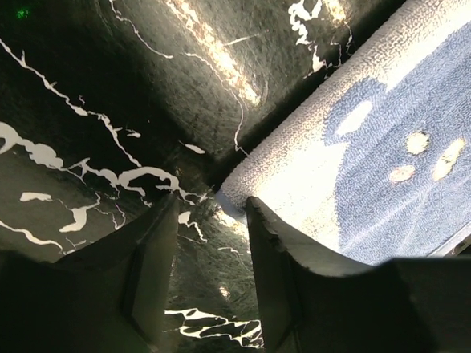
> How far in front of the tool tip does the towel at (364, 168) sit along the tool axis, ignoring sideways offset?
2.8 centimetres in the pointing direction.
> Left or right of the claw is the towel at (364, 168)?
Right, no doubt.
